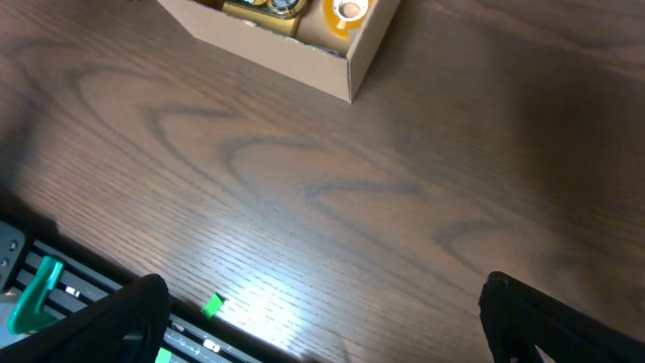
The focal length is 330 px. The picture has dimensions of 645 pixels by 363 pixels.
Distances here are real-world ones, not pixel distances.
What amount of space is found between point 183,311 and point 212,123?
0.20m

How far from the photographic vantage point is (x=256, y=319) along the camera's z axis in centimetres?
32.4

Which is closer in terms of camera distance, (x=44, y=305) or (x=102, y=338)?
(x=102, y=338)

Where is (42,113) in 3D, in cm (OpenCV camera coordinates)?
(-31.8, -7.7, 37.2)

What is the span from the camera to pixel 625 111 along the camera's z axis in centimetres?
30.4

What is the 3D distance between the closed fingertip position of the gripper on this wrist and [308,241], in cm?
23.3

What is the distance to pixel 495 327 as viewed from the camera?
0.279ft

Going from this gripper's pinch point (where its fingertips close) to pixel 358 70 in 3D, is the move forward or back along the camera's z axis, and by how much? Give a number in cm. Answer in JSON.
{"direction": "forward", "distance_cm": 19.0}

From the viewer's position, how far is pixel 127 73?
365 mm

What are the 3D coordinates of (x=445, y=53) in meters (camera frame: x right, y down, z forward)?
(0.127, -0.127, 0.328)

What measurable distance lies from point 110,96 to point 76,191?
11.2 cm

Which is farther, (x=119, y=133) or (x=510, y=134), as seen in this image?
(x=119, y=133)

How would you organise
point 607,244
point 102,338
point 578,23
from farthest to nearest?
point 578,23
point 607,244
point 102,338

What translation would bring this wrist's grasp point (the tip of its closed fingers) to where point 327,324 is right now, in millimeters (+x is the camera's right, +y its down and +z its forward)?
(7, 105, 221)

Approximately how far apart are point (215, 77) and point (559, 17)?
355mm

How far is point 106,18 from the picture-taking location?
37.4cm

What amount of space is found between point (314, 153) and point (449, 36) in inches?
7.12

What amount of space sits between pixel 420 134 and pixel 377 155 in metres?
0.05

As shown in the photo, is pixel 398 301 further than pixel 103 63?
No

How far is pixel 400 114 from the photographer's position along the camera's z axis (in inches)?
12.89

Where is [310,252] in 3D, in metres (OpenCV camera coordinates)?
(-0.009, 0.072, 0.324)

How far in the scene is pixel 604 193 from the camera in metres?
0.30

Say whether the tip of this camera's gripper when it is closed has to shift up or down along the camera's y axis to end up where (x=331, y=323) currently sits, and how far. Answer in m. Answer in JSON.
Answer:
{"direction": "down", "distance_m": 0.104}

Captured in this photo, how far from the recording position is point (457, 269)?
30.8 centimetres

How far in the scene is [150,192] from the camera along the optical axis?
34.9cm

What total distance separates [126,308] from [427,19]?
1.174 ft

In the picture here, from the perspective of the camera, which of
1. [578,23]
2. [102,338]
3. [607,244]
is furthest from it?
[578,23]
